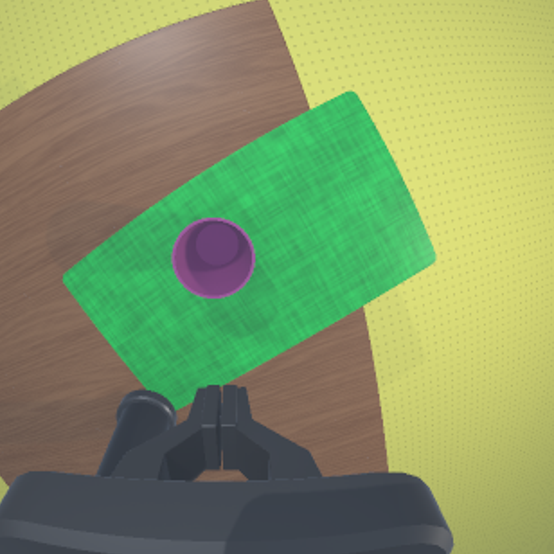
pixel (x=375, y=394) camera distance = 52.6 cm
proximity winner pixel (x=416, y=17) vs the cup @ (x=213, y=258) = the cup @ (x=213, y=258)
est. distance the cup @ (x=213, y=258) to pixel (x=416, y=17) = 111.2 cm
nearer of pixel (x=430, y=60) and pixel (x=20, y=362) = pixel (x=20, y=362)
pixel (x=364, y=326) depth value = 49.5 cm
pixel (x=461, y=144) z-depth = 106.8 cm
